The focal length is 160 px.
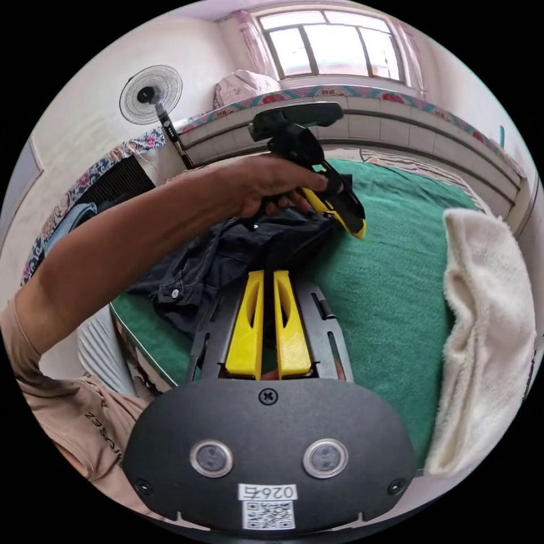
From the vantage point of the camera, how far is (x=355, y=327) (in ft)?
0.746

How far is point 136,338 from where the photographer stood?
1.025 ft

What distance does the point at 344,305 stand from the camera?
25.1 cm

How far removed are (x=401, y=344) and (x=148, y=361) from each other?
1.726 ft

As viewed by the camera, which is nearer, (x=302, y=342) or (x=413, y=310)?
(x=302, y=342)

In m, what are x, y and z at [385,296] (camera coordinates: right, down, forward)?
(0.199, 0.036, 0.238)

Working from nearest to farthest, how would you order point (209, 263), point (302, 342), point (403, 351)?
1. point (302, 342)
2. point (403, 351)
3. point (209, 263)

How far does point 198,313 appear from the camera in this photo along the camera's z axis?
1.003ft

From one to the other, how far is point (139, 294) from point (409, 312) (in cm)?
67.9

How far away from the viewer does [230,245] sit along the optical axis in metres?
0.374

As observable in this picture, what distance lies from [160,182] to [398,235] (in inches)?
73.69

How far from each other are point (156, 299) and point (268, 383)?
402 millimetres

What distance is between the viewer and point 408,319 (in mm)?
206

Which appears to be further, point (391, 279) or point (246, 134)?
point (246, 134)

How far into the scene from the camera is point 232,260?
0.358 metres

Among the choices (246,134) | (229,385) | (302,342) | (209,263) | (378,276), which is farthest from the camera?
(246,134)

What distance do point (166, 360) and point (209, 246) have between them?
28.9cm

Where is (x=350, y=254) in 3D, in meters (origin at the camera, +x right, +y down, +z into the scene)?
(0.156, -0.044, 0.297)

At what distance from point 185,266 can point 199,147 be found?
1752 mm

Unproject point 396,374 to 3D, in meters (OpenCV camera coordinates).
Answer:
(0.189, 0.150, 0.169)

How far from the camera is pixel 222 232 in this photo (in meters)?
0.404

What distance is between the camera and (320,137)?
39.51 inches

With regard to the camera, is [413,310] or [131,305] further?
[131,305]
